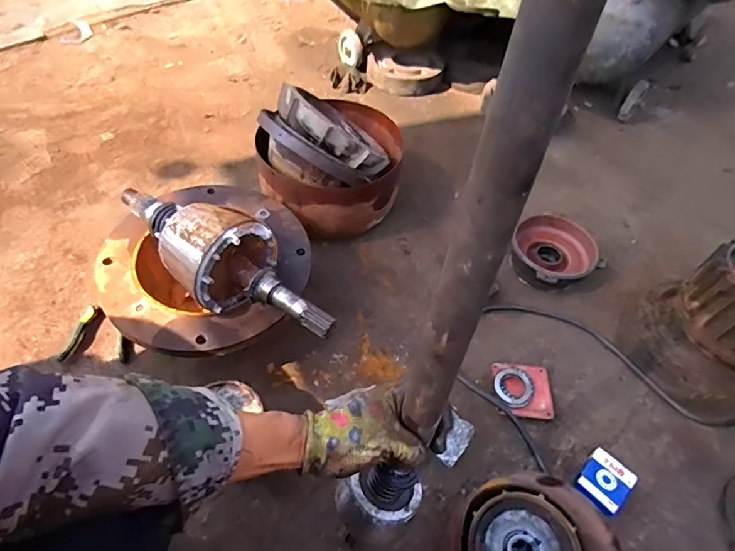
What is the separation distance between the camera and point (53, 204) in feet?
3.41

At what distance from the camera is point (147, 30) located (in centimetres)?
151.0

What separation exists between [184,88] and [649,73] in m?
1.55

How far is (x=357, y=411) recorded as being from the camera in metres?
0.43

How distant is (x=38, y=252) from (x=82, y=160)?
1.033 ft

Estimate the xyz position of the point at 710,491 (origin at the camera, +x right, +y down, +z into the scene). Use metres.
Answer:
(0.540, 0.342, 0.752)

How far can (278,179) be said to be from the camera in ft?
3.02

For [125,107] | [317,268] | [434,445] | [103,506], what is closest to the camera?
[103,506]

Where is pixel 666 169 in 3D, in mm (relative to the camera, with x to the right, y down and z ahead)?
(844, -300, 1342)

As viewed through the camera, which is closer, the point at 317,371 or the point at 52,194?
the point at 317,371

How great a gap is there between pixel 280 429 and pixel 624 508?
0.61 metres

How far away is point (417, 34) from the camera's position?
1.32 metres

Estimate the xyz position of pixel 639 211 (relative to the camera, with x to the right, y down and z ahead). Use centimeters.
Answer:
(65.8, -15.6, 114.5)

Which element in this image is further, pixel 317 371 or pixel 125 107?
pixel 125 107

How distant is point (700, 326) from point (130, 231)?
1.01m

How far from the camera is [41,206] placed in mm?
1030

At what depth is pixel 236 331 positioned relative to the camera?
2.408 feet

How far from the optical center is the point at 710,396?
77.3 centimetres

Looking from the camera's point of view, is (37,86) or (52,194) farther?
(37,86)

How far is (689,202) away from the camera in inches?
50.39

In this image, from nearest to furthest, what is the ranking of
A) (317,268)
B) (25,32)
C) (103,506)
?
(103,506)
(317,268)
(25,32)

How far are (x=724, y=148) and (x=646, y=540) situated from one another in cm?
122.8

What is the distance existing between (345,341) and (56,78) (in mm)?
1254
